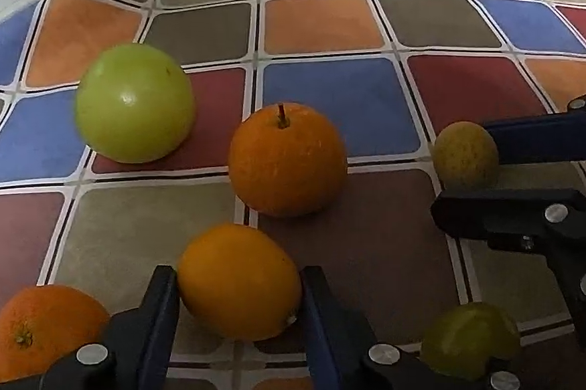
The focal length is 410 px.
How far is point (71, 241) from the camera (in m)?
0.154
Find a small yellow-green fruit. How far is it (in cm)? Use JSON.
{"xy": [470, 337], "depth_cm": 8.6}
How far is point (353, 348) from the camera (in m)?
0.081
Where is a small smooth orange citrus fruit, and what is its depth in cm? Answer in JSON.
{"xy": [238, 281], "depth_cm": 10.4}
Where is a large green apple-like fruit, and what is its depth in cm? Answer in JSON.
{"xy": [134, 102], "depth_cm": 14.9}
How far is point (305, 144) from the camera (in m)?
0.128
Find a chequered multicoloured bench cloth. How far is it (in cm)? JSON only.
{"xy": [335, 100], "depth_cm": 18.5}
